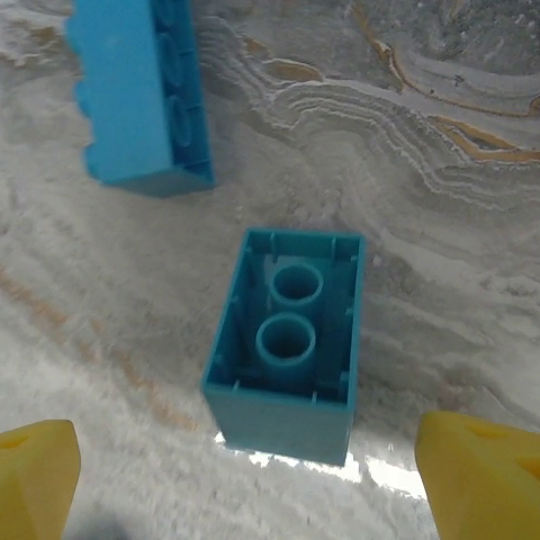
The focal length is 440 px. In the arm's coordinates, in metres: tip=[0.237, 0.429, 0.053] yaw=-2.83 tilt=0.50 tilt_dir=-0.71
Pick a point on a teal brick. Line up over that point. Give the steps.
Teal brick: at (288, 343)
Where the gripper would land: (252, 430)
Offset right in the image ≈ 0.006 m
Offset up in the image ≈ 0.017 m
Image right, in the arm's axes = (cos(yaw), sin(yaw)) = (cos(-2.83), sin(-2.83)) = (-0.952, -0.307)
Image up, in the arm's axes = (-sin(yaw), cos(yaw)) = (0.307, -0.952)
Move = offset right × image right + offset up × image up = 0.006 × (-0.952, -0.307) + 0.017 × (0.307, -0.952) = (0.000, -0.018) m
New position = tip + move = (0.237, 0.429) + (0.000, -0.018) = (0.237, 0.411) m
Length of the move = √(0.000² + (-0.018)²) = 0.018 m
Lined up to begin with (within 0.02 m)? 0.018 < 0.02, so yes
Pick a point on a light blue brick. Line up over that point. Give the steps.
Light blue brick: at (145, 97)
Where the gripper would land: (252, 430)
Offset right in the image ≈ -0.022 m
Offset up in the image ≈ 0.075 m
Image right, in the arm's axes = (cos(yaw), sin(yaw)) = (cos(-2.83), sin(-2.83)) = (-0.952, -0.307)
Image up, in the arm's axes = (-sin(yaw), cos(yaw)) = (0.307, -0.952)
Move = offset right × image right + offset up × image up = -0.022 × (-0.952, -0.307) + 0.075 × (0.307, -0.952) = (0.044, -0.065) m
New position = tip + move = (0.237, 0.429) + (0.044, -0.065) = (0.281, 0.364) m
Length of the move = √(0.044² + (-0.065)²) = 0.078 m
Lined up to begin with (within 0.02 m)? 0.078 ≥ 0.02, so no
